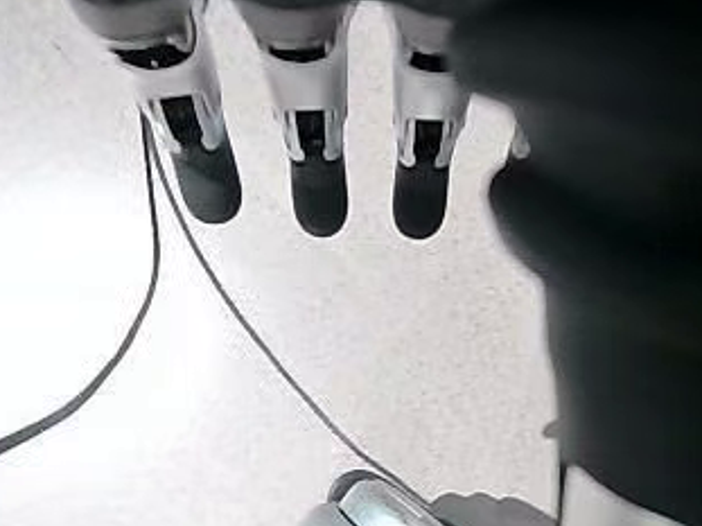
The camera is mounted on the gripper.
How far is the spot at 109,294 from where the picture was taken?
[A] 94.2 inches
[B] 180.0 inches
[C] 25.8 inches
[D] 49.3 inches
[C] 25.8 inches

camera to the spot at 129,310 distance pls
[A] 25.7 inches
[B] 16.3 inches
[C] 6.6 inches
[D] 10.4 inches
[A] 25.7 inches

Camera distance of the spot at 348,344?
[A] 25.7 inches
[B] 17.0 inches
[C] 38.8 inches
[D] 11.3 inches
[A] 25.7 inches

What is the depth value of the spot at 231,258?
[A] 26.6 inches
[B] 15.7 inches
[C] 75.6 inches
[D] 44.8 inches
[A] 26.6 inches

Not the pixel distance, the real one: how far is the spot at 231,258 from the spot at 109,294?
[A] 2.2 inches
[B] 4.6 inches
[B] 4.6 inches

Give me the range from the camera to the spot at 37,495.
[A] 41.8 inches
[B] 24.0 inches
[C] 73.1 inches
[B] 24.0 inches

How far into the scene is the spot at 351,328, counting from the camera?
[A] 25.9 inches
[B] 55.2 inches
[A] 25.9 inches

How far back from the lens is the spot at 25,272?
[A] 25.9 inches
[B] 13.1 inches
[A] 25.9 inches

